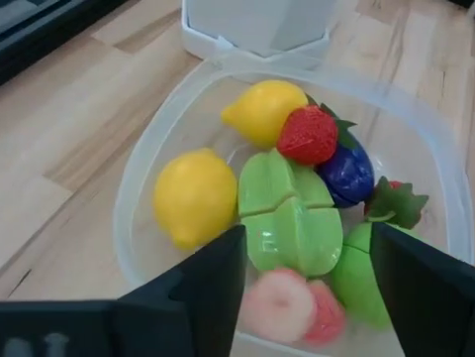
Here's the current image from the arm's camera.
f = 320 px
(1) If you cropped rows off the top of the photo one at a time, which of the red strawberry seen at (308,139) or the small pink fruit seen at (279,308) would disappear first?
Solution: the red strawberry
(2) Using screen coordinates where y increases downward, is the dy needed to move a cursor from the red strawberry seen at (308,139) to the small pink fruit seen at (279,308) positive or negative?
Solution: positive
